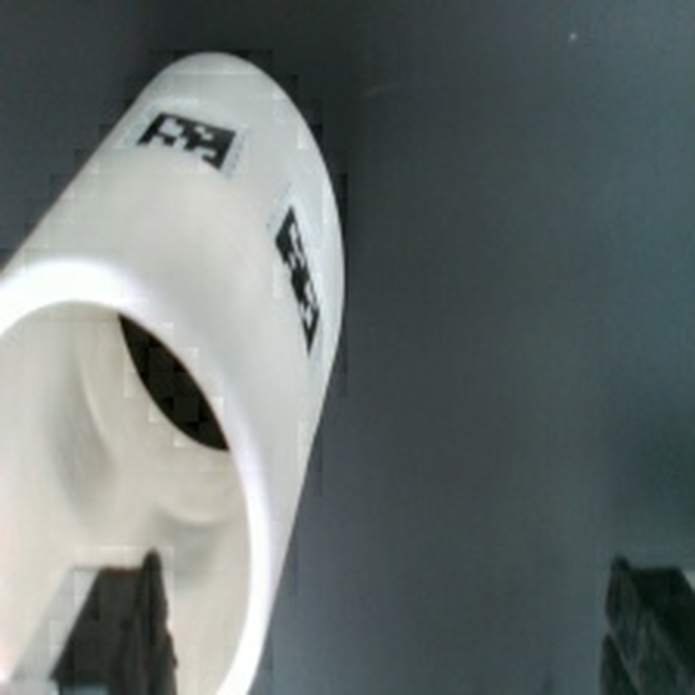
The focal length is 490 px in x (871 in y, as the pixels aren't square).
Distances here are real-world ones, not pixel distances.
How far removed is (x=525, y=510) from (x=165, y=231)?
0.16 meters

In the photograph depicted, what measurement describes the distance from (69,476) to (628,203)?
0.19 meters

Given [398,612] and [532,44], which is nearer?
[532,44]

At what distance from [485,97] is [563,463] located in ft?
0.29

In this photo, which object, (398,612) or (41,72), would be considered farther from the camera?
(398,612)

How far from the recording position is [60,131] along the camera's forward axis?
0.17 meters

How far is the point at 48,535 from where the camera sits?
0.12 meters

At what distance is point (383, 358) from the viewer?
0.19 metres

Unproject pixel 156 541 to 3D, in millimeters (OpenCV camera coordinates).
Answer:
(-58, 33, 145)

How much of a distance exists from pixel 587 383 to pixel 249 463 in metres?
0.15

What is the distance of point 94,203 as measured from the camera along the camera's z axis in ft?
0.32

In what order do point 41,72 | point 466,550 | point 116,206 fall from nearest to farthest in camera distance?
point 116,206, point 41,72, point 466,550

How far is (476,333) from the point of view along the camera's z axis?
18.8cm

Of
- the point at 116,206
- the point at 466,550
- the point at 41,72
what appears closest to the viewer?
the point at 116,206

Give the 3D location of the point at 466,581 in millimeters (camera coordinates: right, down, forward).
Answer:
(49, 57, 209)

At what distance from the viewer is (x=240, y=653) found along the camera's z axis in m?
0.10

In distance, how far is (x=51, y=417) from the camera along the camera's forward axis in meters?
0.13

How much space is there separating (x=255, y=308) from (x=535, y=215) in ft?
0.39

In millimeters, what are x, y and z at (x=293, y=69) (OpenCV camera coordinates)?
(-21, -53, 170)

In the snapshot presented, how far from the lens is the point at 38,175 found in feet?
0.57

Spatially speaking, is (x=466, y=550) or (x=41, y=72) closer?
(x=41, y=72)

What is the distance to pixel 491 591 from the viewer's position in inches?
8.25

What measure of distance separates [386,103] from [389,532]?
0.10m
